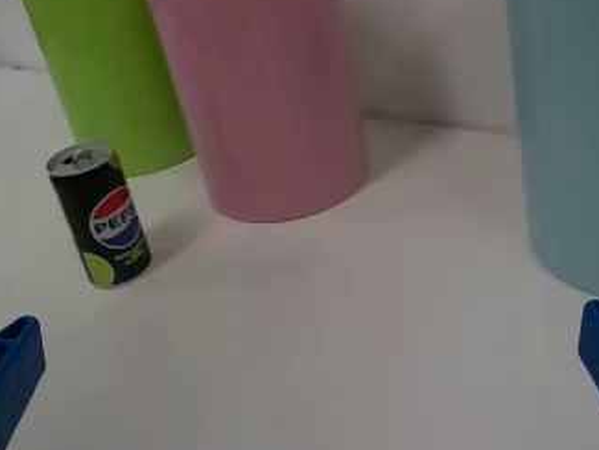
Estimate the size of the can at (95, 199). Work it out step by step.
Real size ≈ 11.3 cm
Endpoints: (76, 144), (124, 283)
Size in the image = √((124 − 76)² + (283 − 144)²) = 147 px
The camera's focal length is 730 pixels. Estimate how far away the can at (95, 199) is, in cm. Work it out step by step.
Distance = focal length × real size / size in the image = 730 × 11.3 / 147 = 56.1 cm
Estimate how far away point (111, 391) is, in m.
0.452
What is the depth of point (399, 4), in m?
0.674
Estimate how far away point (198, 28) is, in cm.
53.7
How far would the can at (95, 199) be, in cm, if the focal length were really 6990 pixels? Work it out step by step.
Distance = focal length × real size / size in the image = 6990 × 11.3 / 147 = 537.3 cm
